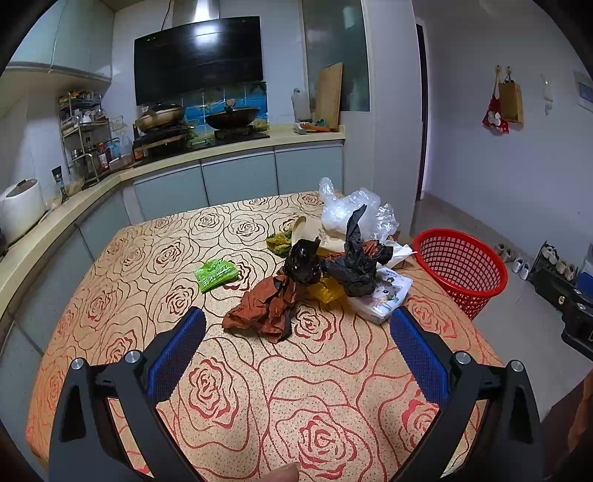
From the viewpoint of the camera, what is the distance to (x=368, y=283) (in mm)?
220

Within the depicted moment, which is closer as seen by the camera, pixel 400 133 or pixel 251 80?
pixel 400 133

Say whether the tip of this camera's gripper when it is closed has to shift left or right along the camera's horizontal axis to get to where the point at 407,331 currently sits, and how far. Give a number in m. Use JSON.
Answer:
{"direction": "right", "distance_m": 0.050}

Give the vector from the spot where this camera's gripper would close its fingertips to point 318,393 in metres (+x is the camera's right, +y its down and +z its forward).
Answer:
(0.021, 0.103, 0.052)

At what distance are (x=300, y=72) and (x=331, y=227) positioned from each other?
1.576m

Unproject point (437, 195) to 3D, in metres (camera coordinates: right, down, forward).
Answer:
(1.544, -0.555, 2.102)

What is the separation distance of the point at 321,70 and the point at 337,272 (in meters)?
1.403

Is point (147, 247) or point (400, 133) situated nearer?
point (147, 247)

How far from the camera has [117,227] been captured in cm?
81.3

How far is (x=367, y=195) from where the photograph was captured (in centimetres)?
28.7

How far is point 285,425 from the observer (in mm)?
155

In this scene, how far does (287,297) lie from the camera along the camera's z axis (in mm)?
243

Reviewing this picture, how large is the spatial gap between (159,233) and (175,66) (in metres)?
1.261

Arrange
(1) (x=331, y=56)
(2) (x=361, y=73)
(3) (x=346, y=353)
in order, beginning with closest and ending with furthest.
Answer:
(3) (x=346, y=353), (2) (x=361, y=73), (1) (x=331, y=56)

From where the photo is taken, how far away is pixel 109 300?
288 mm

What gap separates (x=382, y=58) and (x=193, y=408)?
1.206 meters

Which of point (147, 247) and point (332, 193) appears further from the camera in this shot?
point (147, 247)

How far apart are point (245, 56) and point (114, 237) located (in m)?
1.331

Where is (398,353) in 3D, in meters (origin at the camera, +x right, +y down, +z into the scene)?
(0.110, 0.114, 0.208)

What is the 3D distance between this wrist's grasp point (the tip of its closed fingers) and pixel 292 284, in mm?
121

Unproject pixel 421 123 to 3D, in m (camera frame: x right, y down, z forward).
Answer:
(0.631, -0.619, 0.905)

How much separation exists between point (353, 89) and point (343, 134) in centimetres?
25.8

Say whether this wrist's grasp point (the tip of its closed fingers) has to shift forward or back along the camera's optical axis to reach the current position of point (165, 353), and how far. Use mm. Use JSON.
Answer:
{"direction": "back", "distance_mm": 62}

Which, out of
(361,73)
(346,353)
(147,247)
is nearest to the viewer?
(346,353)

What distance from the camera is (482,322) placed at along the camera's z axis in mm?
893

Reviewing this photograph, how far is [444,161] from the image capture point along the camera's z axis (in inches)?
73.78

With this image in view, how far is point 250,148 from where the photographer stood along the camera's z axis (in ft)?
3.316
